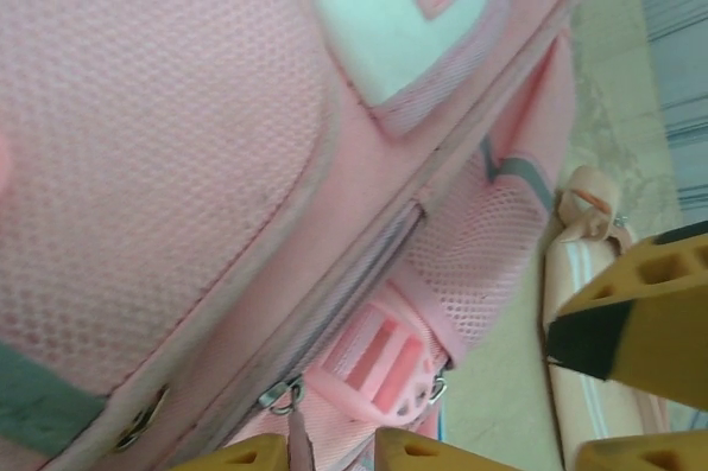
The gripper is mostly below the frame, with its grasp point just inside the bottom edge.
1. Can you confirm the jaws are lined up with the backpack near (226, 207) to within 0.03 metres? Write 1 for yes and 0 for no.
0
